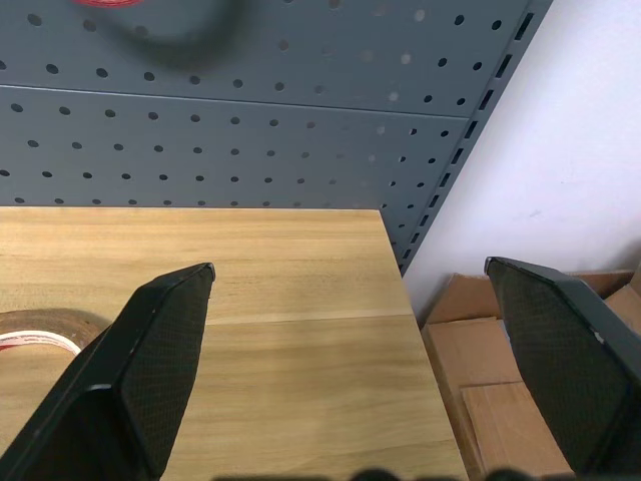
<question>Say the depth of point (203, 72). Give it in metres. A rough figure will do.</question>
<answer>Roughly 0.21 m.</answer>
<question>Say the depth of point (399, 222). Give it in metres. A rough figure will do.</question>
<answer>Roughly 0.35 m.</answer>
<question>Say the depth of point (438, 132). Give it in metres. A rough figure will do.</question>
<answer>Roughly 0.27 m.</answer>
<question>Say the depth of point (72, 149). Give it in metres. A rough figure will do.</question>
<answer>Roughly 0.24 m.</answer>
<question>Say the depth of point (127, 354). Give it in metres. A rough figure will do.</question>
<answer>Roughly 0.06 m.</answer>
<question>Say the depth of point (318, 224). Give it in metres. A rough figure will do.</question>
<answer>Roughly 0.31 m.</answer>
